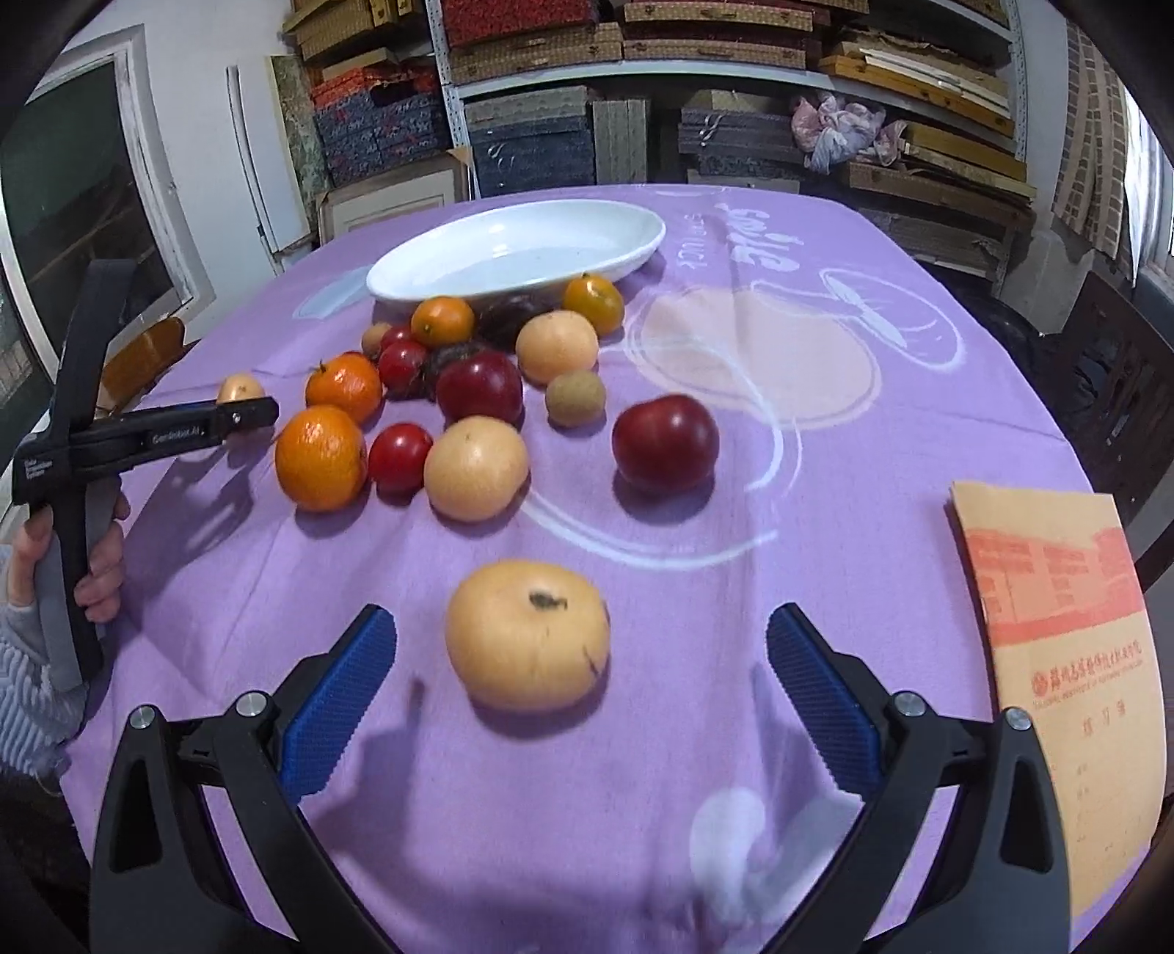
The dark stem scar at <540, 601> to the pale yellow round fruit at <478, 465>, how far? (in inches) No need to be exact. Number only.
3
Could you estimate how far the dark stem scar at <540, 601> is from the camera? (in inches) No need to be exact. Number only.
5
Which of the two, the pale yellow round fruit at <478, 465> or the oval white ceramic dish at <532, 246>, is further from the camera?
oval white ceramic dish
